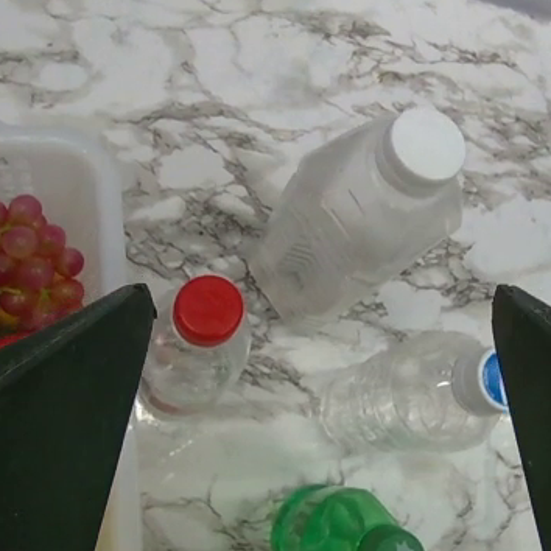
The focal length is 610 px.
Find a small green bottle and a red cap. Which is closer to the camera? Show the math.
Small green bottle: pixel (335, 537), depth ~ 31.1 cm
Red cap: pixel (207, 312), depth ~ 27.3 cm
Compare the depths: 27.3 < 31.1
Answer: red cap
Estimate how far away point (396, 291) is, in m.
0.502
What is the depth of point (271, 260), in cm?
40.6
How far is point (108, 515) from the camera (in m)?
0.298
